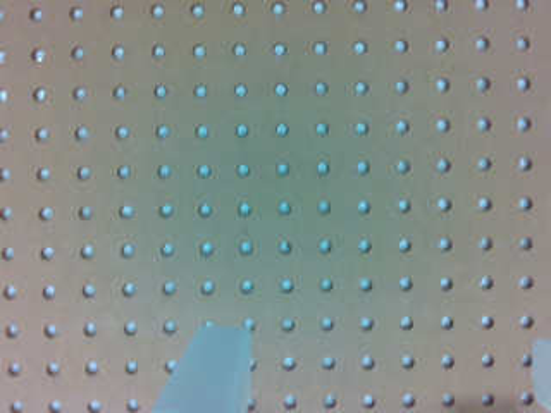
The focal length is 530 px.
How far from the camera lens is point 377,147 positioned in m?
0.334

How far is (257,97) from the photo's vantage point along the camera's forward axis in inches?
13.11

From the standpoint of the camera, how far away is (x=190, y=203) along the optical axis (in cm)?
33.6

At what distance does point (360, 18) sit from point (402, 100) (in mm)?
57

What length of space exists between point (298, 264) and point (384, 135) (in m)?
0.098

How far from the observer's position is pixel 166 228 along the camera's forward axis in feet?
1.105

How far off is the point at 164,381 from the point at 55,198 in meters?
0.135

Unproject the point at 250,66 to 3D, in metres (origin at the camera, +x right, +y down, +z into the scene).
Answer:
(-0.016, -0.087, 0.332)

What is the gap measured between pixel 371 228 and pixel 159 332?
0.151 meters

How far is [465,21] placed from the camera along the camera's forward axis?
0.331 m

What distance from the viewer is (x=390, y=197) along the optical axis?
33.5 centimetres

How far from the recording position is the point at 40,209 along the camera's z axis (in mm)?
337

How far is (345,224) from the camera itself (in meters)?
0.336

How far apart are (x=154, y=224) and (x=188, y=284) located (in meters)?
0.044

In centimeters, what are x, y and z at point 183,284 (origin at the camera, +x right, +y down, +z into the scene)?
(-6.0, 5.1, 33.8)

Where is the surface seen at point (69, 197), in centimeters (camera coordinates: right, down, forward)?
(-13.1, -0.5, 33.6)

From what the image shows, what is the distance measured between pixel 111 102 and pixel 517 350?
0.988 ft

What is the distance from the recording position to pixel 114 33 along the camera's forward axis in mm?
332
